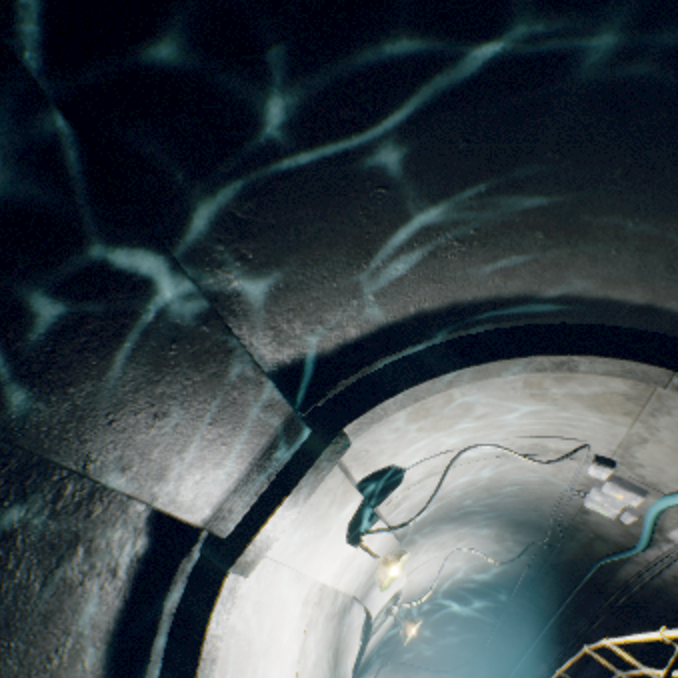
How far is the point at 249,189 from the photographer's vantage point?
248 centimetres

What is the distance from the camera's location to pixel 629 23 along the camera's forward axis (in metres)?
2.18

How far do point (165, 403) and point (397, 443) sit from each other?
2869 millimetres

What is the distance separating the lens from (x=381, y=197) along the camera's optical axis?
9.15 ft

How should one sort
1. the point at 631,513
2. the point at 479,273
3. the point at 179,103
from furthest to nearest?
1. the point at 631,513
2. the point at 479,273
3. the point at 179,103

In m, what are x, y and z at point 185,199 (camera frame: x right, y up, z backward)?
(-0.51, 0.45, -2.36)

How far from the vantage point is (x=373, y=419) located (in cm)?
403

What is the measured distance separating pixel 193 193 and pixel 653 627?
946cm

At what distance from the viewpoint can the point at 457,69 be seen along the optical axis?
234 cm

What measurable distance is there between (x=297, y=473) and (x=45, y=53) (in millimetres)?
2525

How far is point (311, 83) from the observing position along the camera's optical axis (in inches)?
88.7

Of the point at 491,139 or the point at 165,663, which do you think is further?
the point at 165,663

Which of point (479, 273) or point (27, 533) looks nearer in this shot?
point (27, 533)

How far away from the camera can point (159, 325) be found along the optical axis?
2.43 meters

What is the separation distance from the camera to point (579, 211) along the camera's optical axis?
2.99 m

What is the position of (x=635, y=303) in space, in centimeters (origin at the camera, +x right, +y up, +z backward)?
(169, 19, -354)

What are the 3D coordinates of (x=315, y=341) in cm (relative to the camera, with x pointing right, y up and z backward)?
(-11, -3, -344)

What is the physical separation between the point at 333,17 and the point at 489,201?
3.74ft

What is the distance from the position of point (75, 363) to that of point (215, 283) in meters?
0.69

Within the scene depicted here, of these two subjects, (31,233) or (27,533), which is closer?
(31,233)

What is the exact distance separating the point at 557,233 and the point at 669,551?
537 cm

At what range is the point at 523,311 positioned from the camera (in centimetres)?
380

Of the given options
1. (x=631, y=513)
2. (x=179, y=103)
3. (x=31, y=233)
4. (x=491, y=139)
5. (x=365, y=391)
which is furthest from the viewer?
(x=631, y=513)
